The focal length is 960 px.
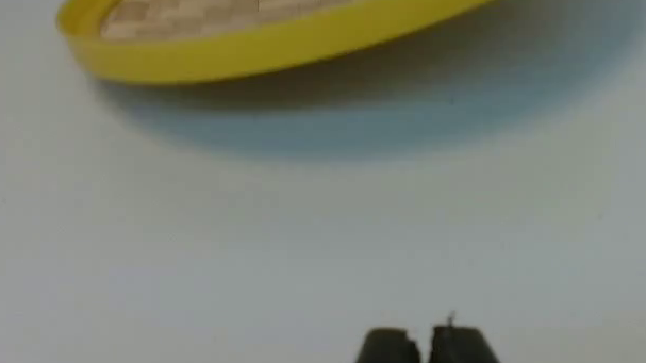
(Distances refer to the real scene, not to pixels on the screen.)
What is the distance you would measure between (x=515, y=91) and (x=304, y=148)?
0.096 meters

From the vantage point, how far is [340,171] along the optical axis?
0.385 meters

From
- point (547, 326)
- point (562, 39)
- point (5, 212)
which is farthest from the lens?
point (562, 39)

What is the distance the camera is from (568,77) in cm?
41.8

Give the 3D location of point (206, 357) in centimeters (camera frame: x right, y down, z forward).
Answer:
(-3.7, 5.7, 31.7)

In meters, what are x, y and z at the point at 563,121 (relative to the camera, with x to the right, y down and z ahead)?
(0.100, -0.025, 0.392)

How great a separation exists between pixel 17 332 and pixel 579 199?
0.204 meters

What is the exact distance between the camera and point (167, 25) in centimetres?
45.5

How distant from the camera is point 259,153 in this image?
1.313 ft

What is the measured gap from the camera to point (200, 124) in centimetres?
42.2

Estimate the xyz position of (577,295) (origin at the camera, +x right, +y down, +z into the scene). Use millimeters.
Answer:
(85, 38, 316)

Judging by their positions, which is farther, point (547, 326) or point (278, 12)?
point (278, 12)

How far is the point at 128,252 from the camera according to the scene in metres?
0.362

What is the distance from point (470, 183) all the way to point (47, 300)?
16.0cm

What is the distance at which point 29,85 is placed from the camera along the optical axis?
18.26 inches

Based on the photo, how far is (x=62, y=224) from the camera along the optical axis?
38.0cm

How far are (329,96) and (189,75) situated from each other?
8.7cm

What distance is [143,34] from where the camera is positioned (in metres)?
0.444

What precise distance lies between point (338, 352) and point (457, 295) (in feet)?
0.149

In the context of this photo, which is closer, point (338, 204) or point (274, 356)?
point (274, 356)

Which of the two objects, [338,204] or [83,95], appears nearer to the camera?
[338,204]

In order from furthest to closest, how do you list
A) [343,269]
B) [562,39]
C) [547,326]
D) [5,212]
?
[562,39] > [5,212] > [343,269] > [547,326]
